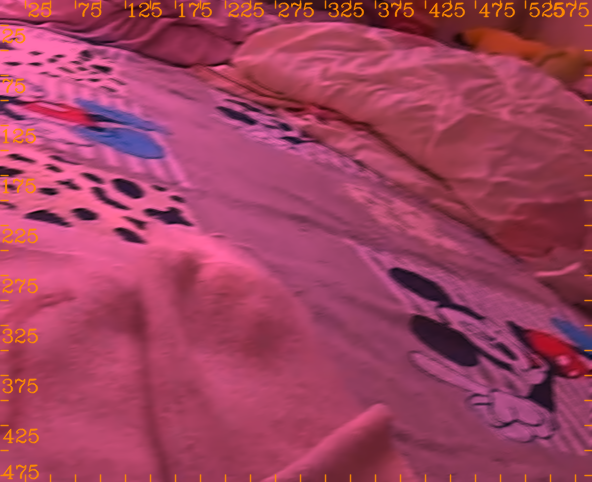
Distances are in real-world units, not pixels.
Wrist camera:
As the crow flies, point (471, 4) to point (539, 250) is 49 inches.
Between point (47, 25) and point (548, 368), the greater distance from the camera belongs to point (47, 25).
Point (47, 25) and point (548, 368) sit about 38 inches from each other.
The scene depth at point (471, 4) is 76 inches.
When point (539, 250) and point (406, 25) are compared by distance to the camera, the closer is point (539, 250).
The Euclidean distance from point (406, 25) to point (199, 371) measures 69 inches.
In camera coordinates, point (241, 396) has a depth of 12 inches.
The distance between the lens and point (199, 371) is 12 inches.
